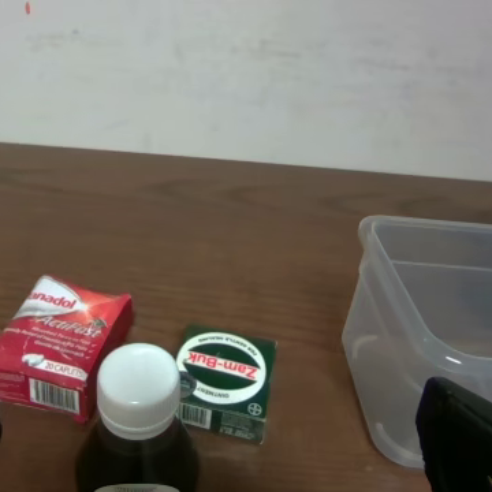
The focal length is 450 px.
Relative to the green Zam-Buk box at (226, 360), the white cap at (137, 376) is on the left in the image.
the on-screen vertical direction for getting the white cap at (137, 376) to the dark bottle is down
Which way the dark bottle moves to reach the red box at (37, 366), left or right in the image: left.
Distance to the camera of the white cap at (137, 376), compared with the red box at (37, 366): closer.
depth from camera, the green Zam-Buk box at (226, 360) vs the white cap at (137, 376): farther
